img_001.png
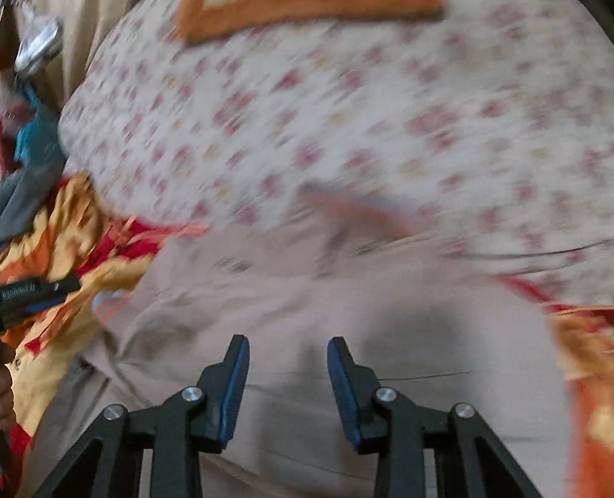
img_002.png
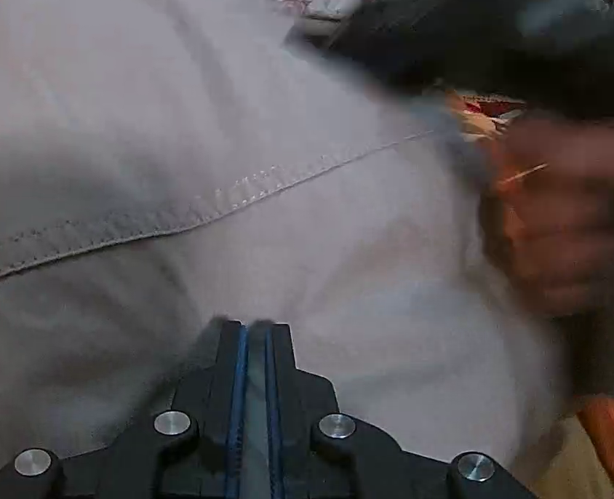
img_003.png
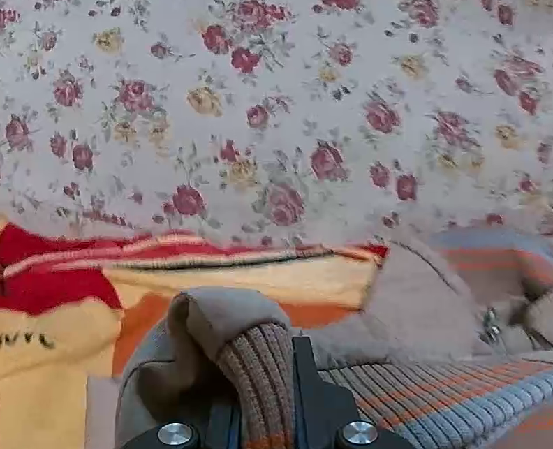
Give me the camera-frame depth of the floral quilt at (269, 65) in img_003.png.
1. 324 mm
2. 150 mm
1.
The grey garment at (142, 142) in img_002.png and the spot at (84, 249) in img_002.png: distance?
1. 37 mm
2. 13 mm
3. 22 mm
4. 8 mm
1.
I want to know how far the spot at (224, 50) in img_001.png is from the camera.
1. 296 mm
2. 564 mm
1.
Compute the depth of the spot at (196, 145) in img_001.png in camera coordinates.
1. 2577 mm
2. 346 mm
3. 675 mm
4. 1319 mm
2.
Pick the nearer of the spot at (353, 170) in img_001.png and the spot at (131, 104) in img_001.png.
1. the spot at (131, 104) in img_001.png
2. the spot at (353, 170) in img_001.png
2.
